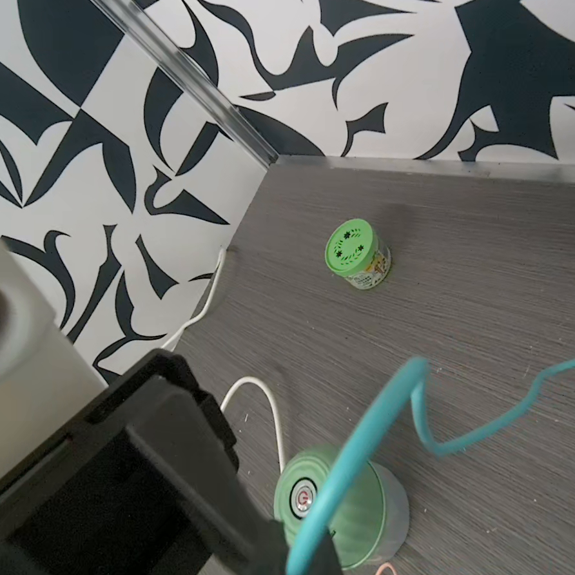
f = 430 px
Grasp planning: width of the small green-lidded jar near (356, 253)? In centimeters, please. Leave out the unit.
8.0

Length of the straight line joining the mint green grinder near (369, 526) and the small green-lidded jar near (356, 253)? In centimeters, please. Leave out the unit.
27.1

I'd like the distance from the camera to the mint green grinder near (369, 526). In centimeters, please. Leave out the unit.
33.5

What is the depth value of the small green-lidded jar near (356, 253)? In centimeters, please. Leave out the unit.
50.3

